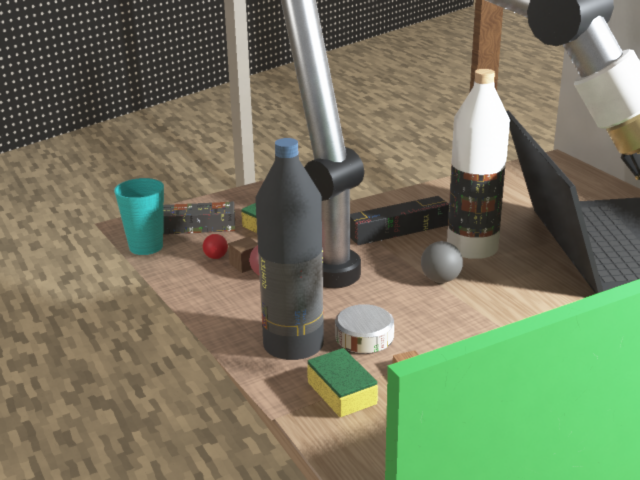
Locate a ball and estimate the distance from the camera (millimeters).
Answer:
[441, 262], 1423 millimeters

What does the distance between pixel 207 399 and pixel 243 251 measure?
1109 mm

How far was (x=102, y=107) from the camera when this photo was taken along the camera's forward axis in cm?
442.2

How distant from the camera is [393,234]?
160.1cm

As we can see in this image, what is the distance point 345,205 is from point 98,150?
292.5cm

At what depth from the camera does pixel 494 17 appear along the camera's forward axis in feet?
9.01

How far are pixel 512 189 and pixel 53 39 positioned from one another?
2937mm

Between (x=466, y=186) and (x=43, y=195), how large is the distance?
2.60 m

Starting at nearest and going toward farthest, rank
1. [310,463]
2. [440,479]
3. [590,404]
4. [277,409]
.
[440,479]
[590,404]
[310,463]
[277,409]

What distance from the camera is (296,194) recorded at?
46.28 inches

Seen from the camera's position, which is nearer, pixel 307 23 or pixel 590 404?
pixel 590 404

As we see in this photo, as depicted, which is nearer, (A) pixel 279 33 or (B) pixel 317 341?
(B) pixel 317 341

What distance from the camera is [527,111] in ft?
14.71

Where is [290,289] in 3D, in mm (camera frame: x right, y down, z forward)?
(-40, 67, 1228)

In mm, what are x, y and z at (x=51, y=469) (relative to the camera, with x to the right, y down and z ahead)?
(-666, 570, 2259)

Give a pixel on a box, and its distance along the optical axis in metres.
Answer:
(398, 220), 1.592 metres

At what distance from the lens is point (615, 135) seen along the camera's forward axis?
997 mm

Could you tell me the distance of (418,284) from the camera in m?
1.46

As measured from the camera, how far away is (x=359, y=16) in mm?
5573
